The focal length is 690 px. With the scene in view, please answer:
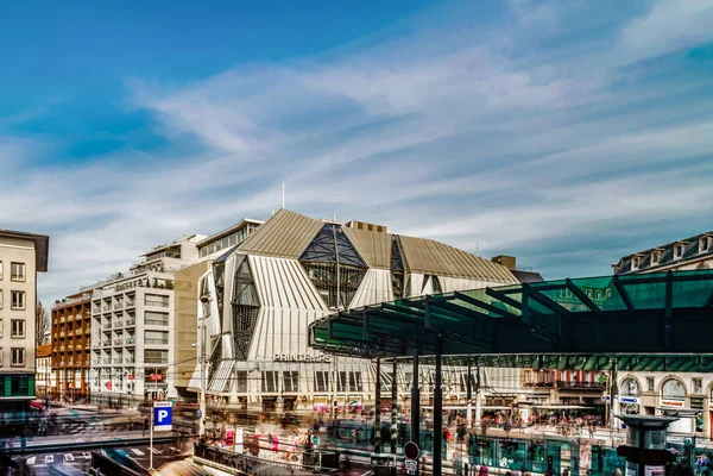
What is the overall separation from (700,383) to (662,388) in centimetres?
464

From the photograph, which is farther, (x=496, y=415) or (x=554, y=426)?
(x=496, y=415)

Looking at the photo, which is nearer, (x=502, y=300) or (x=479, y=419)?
(x=502, y=300)

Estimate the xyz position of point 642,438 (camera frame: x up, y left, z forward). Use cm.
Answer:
(-396, -565, 1357)

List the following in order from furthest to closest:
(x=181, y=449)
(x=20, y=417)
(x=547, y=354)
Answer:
1. (x=20, y=417)
2. (x=181, y=449)
3. (x=547, y=354)

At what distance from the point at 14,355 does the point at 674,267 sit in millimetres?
61568

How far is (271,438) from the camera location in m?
40.2

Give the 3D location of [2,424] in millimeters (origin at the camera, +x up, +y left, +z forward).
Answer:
(-15150, 28800, 55906)

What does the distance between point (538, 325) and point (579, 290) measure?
2.29m

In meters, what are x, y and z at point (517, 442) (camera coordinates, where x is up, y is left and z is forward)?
(-8.14, -6.43, 27.42)

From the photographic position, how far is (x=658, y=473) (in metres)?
13.4

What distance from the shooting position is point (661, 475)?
13.4 meters

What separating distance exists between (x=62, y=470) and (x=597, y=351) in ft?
103

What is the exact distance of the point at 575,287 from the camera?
17.8 metres

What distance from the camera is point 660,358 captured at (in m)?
29.1

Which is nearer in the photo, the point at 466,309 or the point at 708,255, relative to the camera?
the point at 466,309

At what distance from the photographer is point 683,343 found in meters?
18.4

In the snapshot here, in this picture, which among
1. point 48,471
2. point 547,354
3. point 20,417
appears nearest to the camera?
point 547,354

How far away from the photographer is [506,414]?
198 feet

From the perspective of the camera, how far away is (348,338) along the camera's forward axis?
28.2 metres

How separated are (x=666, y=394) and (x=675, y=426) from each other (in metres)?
26.9

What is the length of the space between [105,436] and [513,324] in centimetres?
4313

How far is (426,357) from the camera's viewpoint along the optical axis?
33250mm
